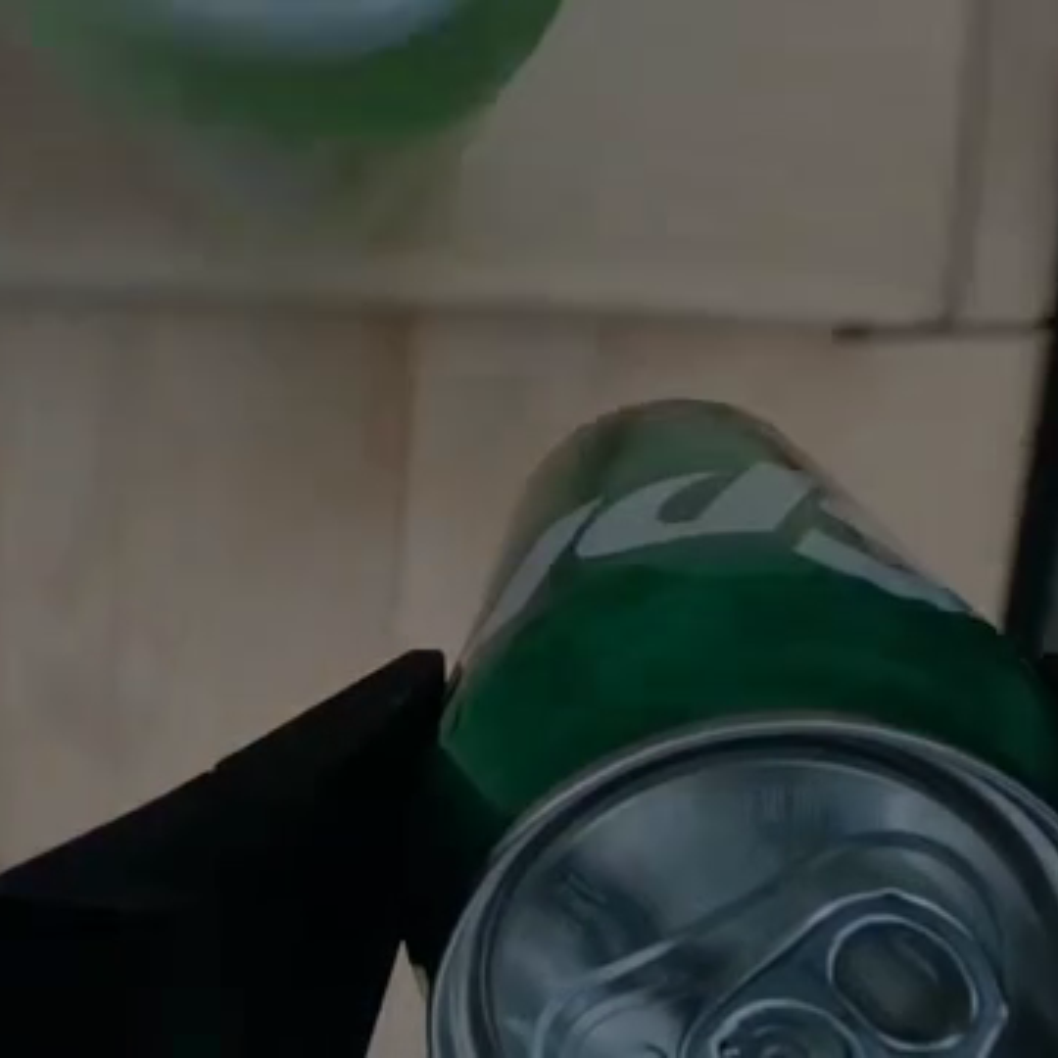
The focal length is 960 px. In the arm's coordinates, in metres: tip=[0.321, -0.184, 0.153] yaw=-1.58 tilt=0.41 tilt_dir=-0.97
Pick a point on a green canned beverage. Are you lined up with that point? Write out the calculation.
Green canned beverage: at (756, 765)
Where the gripper would land: (737, 703)
Gap right in the image ≈ -0.013 m
Gap up in the image ≈ 0.006 m, after correcting for the viewing angle (in raw pixels, the point is below the landing spot)
Image right, in the arm's axes = (cos(yaw), sin(yaw)) = (cos(-1.58), sin(-1.58)) = (-0.009, -1.000)
Image up, in the arm's axes = (-sin(yaw), cos(yaw)) = (1.000, -0.009)
Move = gap right × image right + gap up × image up = -0.013 × (-0.009, -1.000) + 0.006 × (1.000, -0.009) = (0.006, 0.013) m
Target = tip + move = (0.321, -0.184) + (0.006, 0.013) = (0.327, -0.171) m
Distance to move = √(0.006² + 0.013²) = 0.014 m
Lined up (within 0.02 m)? 0.014 < 0.02, so yes
